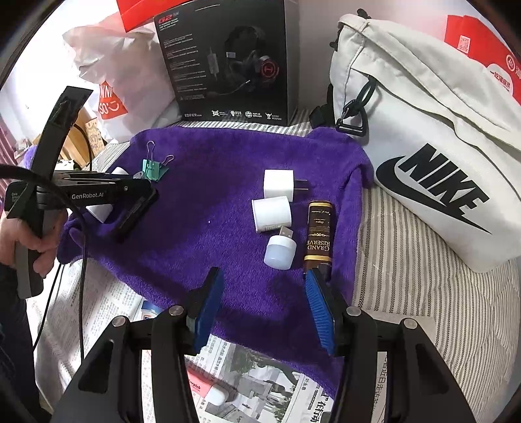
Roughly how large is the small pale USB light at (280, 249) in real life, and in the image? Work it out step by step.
True span ~ 3.5 cm
Edge pixels: (274, 268), (288, 228)
Span in pixels = sqrt((288 - 274)**2 + (268 - 228)**2) = 42 px
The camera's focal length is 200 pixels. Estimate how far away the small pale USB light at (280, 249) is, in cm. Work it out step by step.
Distance from the camera = focal length * true span / span in pixels = 200 * 3.5 / 42 = 16.7 cm
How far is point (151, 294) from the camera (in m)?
0.124
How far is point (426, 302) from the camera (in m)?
0.134
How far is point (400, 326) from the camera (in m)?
0.063
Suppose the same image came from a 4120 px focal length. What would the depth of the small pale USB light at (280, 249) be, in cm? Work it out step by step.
Distance from the camera = focal length * true span / span in pixels = 4120 * 3.5 / 42 = 343.3 cm
